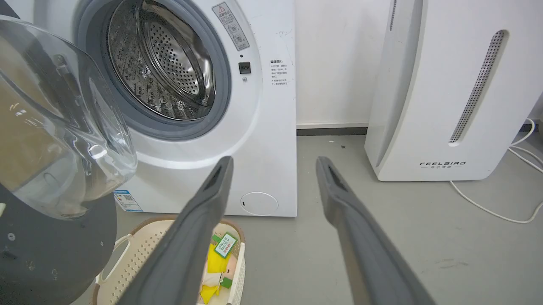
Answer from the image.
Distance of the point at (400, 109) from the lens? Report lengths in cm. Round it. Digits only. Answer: 61
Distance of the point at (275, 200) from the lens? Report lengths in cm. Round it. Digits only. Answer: 61
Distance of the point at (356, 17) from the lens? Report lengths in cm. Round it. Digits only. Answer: 75
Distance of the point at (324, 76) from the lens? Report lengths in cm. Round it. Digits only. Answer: 89
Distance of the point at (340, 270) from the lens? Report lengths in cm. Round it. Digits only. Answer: 54
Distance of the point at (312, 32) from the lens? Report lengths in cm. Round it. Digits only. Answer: 80
